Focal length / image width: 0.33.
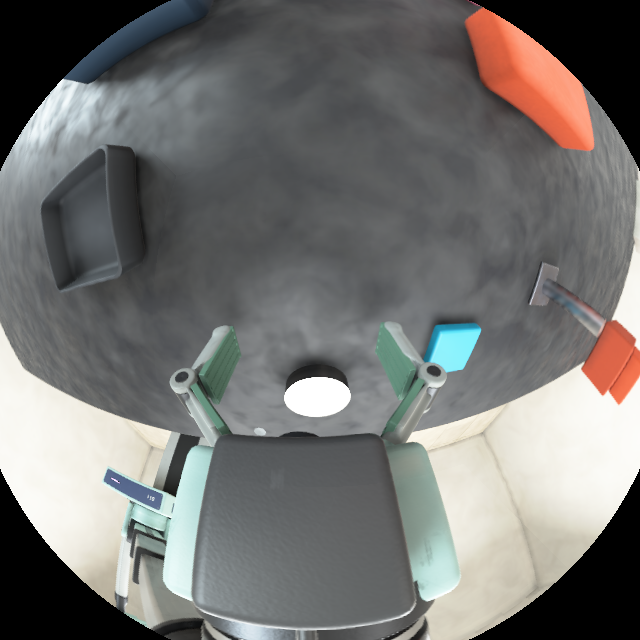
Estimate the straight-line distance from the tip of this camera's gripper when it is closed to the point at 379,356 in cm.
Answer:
4.8

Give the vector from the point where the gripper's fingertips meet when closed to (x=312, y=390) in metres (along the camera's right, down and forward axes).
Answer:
(0.002, 0.045, 0.030)

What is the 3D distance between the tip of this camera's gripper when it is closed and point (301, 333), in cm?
1.9

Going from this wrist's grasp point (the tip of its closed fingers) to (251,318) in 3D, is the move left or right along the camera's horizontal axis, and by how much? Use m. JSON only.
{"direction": "left", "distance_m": 0.040}

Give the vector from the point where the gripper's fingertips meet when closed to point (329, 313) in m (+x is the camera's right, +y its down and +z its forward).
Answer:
(0.015, -0.017, 0.011)

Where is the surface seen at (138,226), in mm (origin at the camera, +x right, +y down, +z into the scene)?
(-122, -63, 96)

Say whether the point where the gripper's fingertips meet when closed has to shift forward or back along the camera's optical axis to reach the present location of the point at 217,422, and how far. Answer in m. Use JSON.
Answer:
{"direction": "back", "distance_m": 0.067}

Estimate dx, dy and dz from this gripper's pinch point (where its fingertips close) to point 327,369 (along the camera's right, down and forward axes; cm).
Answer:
(1.4, 2.8, 3.2)

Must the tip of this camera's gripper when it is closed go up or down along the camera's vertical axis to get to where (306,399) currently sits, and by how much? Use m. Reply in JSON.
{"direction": "down", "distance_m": 0.056}

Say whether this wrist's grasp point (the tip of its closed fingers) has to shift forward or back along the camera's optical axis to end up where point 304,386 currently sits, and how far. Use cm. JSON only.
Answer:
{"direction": "forward", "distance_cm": 2.7}

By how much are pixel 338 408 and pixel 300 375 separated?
0.170 feet

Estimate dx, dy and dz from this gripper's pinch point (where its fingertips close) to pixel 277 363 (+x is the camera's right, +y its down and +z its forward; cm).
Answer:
(-2.6, 2.3, 3.3)

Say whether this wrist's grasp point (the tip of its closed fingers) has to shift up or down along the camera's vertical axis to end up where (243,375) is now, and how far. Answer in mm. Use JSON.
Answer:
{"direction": "down", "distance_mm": 37}

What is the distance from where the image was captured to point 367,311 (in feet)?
0.48

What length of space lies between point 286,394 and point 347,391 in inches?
2.00

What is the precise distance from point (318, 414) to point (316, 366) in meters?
0.05

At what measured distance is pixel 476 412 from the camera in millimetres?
258

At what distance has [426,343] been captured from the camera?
0.548ft

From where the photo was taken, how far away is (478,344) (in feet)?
0.57

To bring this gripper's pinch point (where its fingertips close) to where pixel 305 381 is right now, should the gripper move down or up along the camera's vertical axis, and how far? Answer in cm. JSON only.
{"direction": "down", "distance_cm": 3.6}
